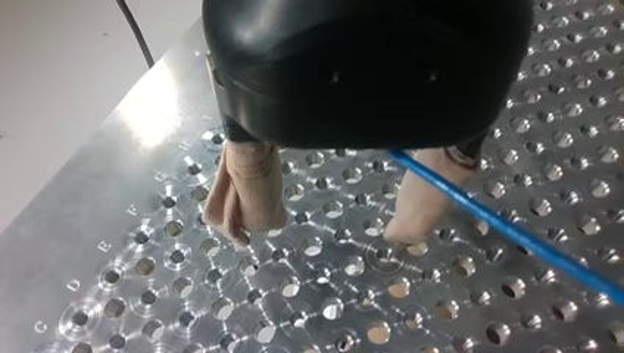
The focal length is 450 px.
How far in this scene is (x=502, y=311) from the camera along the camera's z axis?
0.576ft

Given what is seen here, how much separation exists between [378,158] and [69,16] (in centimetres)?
145.5

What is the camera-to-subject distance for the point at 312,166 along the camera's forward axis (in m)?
0.21

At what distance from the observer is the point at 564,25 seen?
0.25 m

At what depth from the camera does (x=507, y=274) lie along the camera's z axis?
18.2cm

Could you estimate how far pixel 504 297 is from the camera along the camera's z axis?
0.18 m

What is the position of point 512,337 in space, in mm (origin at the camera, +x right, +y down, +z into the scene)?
(74, 56, 171)

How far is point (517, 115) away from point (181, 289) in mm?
177

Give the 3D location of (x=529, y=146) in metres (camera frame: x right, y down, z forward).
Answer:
(0.100, -0.021, 0.213)

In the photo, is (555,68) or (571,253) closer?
(571,253)

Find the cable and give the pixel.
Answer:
(507, 230)

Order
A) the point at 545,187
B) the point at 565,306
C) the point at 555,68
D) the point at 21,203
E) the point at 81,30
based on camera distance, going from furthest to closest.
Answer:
the point at 81,30 → the point at 21,203 → the point at 555,68 → the point at 545,187 → the point at 565,306

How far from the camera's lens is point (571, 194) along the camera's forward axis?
19.8cm

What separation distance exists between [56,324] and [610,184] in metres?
0.24

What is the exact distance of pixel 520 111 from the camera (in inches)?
8.73

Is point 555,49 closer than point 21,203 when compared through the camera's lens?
Yes

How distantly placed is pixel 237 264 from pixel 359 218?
0.187ft

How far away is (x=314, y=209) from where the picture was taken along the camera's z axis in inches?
7.99
